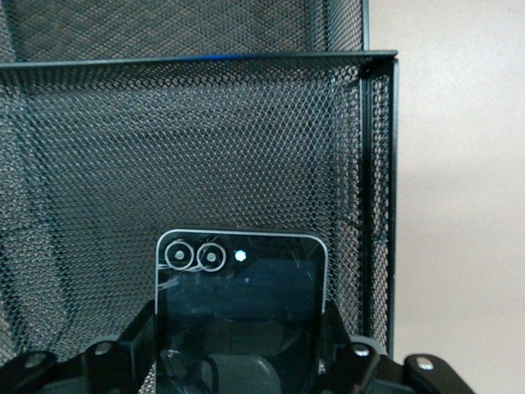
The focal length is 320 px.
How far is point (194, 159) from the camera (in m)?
0.274
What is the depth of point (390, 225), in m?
0.150
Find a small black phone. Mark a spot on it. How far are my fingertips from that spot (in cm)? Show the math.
Where the fingertips would meet: pixel (243, 313), depth ≈ 16.4 cm
Small black phone: pixel (241, 295), depth ≈ 13.5 cm
Ahead = object depth − fingertip depth = 13.5 − 16.4 = -2.9 cm
Right of the fingertips ≈ 0.1 cm
Down from the fingertips ≈ -1.9 cm
Straight-line distance = √(ahead² + right² + down²) = √((-2.9)² + 0.1² + (-1.9)²) = 3.5 cm
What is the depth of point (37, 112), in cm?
25.6
